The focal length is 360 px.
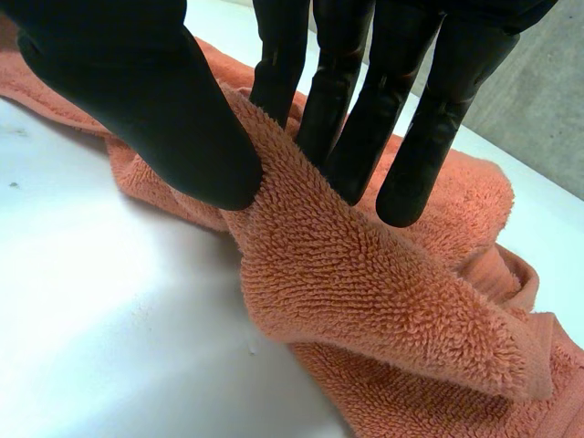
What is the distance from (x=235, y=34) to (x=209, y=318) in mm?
610

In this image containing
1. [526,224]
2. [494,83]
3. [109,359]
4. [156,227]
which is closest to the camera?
[109,359]

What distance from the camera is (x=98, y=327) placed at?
15.1 centimetres

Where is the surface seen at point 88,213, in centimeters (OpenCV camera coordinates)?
(-10.5, -0.1, 18.8)

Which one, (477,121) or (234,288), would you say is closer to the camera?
(234,288)

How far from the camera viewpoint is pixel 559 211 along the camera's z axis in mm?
507

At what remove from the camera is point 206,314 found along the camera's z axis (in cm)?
16.8

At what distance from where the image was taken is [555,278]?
1.307 feet

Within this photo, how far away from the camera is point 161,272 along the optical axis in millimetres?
177

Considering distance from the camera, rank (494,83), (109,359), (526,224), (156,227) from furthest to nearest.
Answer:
(494,83) > (526,224) > (156,227) > (109,359)

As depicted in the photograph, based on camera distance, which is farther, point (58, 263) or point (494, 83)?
point (494, 83)

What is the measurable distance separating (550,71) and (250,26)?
52.0 centimetres

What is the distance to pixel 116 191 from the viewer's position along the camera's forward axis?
0.204 meters

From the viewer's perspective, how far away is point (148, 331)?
0.510ft

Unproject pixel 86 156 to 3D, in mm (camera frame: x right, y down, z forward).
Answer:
(-122, -36, 216)

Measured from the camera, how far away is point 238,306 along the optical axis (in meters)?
0.176

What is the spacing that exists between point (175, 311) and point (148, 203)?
0.226 feet

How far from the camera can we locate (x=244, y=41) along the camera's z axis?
0.633 metres

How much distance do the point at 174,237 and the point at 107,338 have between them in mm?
61

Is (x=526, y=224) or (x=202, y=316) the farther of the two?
(x=526, y=224)

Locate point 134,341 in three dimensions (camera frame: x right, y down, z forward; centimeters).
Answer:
(-6.5, 5.3, 15.1)

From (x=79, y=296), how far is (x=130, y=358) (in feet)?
0.124

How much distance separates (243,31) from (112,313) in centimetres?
64.0
